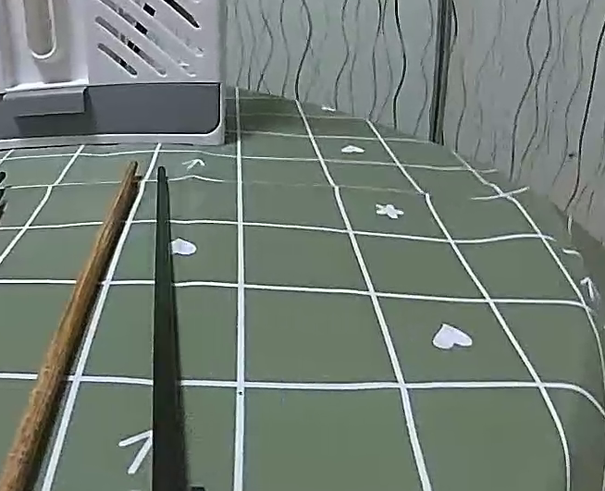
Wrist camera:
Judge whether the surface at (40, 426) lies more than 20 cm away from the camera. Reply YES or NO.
NO
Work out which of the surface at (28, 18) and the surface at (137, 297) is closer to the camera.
surface at (137, 297)
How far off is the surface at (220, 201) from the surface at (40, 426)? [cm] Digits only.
15.4
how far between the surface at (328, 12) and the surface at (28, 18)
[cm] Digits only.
39.9
